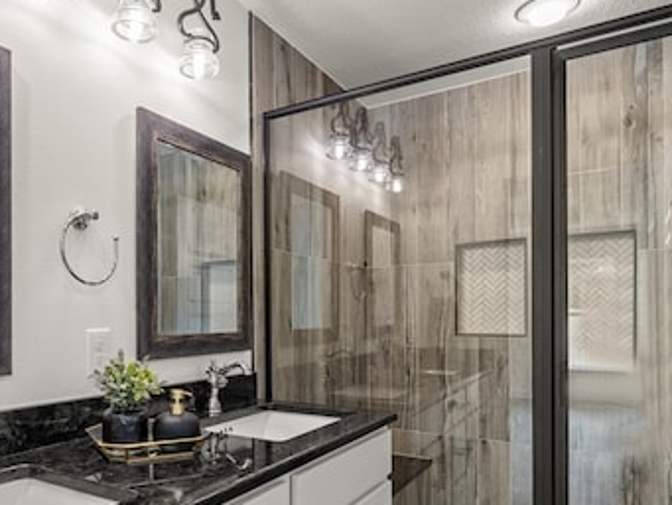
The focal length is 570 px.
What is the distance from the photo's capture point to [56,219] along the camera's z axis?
1380 millimetres

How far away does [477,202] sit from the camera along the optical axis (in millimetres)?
2159

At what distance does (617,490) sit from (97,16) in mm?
2144

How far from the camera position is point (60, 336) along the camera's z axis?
136 centimetres

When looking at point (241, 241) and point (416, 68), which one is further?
point (416, 68)

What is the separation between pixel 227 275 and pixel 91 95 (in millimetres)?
798

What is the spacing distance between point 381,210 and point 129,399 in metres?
1.35

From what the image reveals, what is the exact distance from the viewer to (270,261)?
7.72ft

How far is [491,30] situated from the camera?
8.80 feet

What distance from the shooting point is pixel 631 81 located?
6.53 ft

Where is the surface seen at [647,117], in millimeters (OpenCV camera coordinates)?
(934, -402, 2049)

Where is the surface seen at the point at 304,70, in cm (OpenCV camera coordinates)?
(-17, -83, 275)

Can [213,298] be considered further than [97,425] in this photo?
Yes

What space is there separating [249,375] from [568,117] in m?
1.36

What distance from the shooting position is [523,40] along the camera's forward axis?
2.83m

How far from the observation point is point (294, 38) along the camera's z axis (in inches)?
103

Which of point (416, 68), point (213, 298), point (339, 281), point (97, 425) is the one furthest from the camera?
point (416, 68)

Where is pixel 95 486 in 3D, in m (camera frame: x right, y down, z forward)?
(-0.46, 0.45, 0.98)

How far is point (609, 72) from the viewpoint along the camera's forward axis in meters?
1.98

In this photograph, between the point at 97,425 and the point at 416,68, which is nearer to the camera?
the point at 97,425

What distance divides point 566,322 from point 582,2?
134 centimetres

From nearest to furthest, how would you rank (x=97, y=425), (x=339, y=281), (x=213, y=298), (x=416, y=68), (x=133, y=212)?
(x=97, y=425) < (x=133, y=212) < (x=213, y=298) < (x=339, y=281) < (x=416, y=68)

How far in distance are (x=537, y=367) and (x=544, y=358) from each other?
0.04 metres
